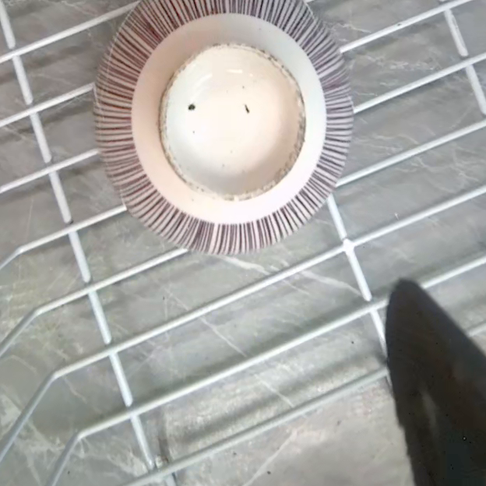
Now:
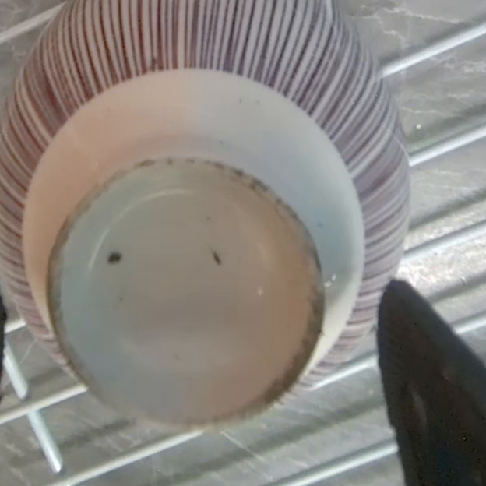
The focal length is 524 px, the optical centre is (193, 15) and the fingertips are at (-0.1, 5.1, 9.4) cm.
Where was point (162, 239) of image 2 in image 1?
[217, 100]
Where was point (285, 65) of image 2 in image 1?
[282, 17]
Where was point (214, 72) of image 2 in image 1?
[246, 15]
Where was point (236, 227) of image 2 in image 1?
[258, 90]
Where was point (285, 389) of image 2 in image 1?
[284, 174]
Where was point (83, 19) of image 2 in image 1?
out of view
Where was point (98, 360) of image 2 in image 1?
[183, 158]
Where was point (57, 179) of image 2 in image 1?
[164, 57]
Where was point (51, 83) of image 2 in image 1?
[151, 23]
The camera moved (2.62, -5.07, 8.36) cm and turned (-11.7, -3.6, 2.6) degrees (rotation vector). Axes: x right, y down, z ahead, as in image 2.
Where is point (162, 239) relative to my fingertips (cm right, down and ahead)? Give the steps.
Same point in image 1: (217, 100)
Lens distortion: small
Corrected for the turn = (217, 100) rotated by (11.7, 3.6, -2.6) degrees = (251, -10)
Disparity in y = -10 - 239 = -249 px
Pixels from centre = -10 - 15 = -25 px
Depth = (focal length × move down - pixels from centre × move ahead) / disparity = (524 × (-5.07) - (-25) × 8.36) / (-249) = (-2656.68 - (-209)) / (-249) = -2447.68 / (-249) = 9.8 cm
Right of the camera ≈ -0.6 cm
Down from the camera ≈ 3.9 cm
Offset = (right, down, depth) - fingertips = (-0.6, 3.9, 9.8) - (-0.1, 5.1, 9.4) = (-0.5, -1.2, 0.4) cm
Would the fingertips close on that exact spot? maybe
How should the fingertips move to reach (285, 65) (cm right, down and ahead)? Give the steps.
Same point in image 1: (282, 17)
Lens distortion: small
Corrected for the turn = (282, 17) rotated by (11.7, 3.6, -2.6) degrees = (316, -97)
Disparity in y = -97 - 65 = -162 px
Pixels from centre = -97 - 15 = -112 px
Depth = (focal length × move down - pixels from centre × move ahead) / disparity = (524 × (-5.07) - (-112) × 8.36) / (-162) = (-2656.68 - (-936.32)) / (-162) = -1720.36 / (-162) = 10.6 cm
Right of the camera = (x - centre x) × depth / focal length = (285 - 193) × 10.6 / 524 = 1.9 cm
Down from the camera = (y - centre y) × depth / focal length = (65 - 15) × 10.6 / 524 = 1.0 cm
Offset = (right, down, depth) - fingertips = (1.9, 1.0, 10.6) - (-0.1, 5.1, 9.4) = (2.0, -4.1, 1.2) cm
Would the fingertips close on that exact spot? no
